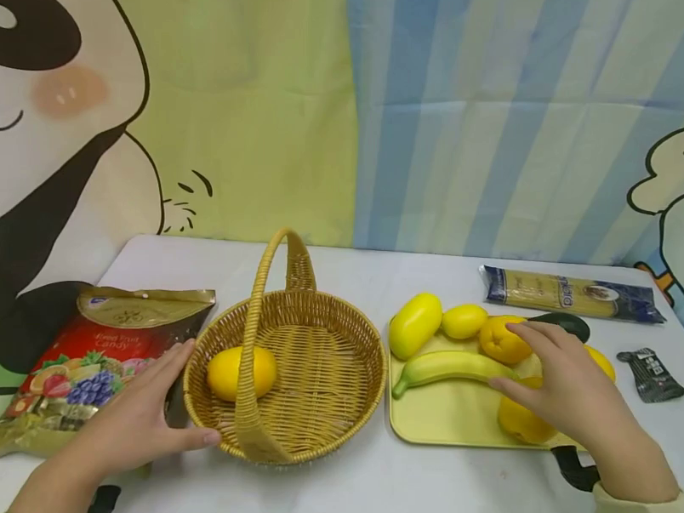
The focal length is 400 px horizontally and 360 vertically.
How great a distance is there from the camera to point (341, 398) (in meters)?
0.547

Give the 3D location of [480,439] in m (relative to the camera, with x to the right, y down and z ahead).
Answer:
(0.181, 0.264, 0.514)

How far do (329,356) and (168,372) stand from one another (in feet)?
0.730

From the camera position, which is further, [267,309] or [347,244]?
[347,244]

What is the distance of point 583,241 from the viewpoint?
2.342 ft

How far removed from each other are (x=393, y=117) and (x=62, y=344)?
1.876ft

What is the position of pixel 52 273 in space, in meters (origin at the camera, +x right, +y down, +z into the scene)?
(-0.421, 0.027, 0.599)

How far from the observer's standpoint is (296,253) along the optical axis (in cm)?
51.3

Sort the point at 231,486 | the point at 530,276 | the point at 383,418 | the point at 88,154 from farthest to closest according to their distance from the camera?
the point at 530,276, the point at 88,154, the point at 383,418, the point at 231,486

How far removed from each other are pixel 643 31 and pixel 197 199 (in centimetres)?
70.5

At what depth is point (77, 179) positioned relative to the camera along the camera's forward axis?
609 millimetres

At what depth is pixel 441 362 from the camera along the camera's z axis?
56.2 cm

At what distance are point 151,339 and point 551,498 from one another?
0.571 metres

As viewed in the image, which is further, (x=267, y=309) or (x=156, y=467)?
(x=267, y=309)

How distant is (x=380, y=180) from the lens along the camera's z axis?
2.019 ft

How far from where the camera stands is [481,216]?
698 mm

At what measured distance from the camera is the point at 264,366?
52.0 cm

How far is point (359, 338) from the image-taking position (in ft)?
1.942

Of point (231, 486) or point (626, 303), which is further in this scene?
point (626, 303)

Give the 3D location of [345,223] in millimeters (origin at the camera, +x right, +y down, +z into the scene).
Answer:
(8, -67, 724)

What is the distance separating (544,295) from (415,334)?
0.257 meters

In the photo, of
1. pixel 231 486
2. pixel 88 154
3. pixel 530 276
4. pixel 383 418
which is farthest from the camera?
pixel 530 276

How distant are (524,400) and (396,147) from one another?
39.6 centimetres
